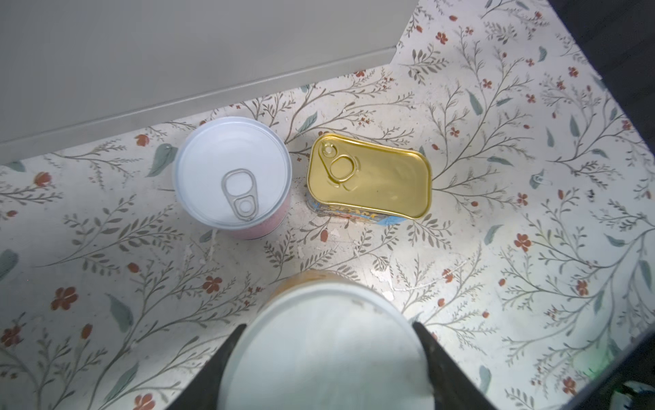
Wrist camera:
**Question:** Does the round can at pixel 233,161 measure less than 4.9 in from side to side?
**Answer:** Yes

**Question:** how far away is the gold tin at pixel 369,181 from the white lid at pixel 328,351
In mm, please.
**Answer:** 131 mm

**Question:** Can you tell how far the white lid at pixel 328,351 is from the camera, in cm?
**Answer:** 7 cm

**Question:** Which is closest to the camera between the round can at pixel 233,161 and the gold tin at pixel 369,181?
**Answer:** The round can

